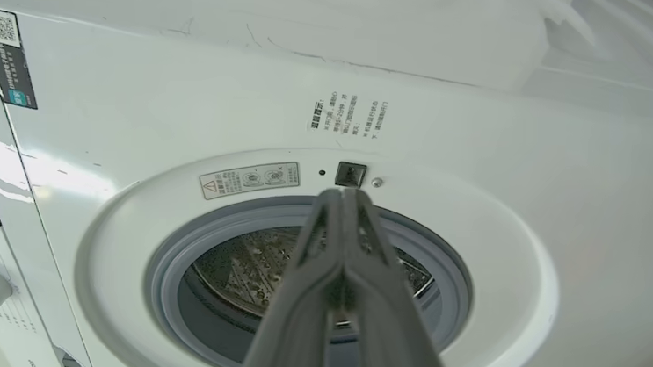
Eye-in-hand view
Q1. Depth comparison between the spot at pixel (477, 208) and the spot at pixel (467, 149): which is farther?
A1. As for the spot at pixel (477, 208) and the spot at pixel (467, 149), the farther away is the spot at pixel (477, 208).

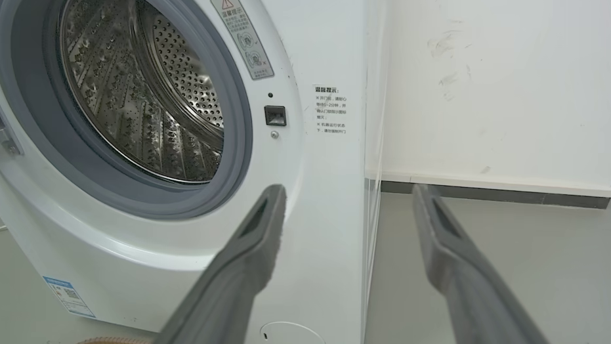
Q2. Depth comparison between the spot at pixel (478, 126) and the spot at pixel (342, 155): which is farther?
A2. As for the spot at pixel (478, 126) and the spot at pixel (342, 155), the farther away is the spot at pixel (478, 126).

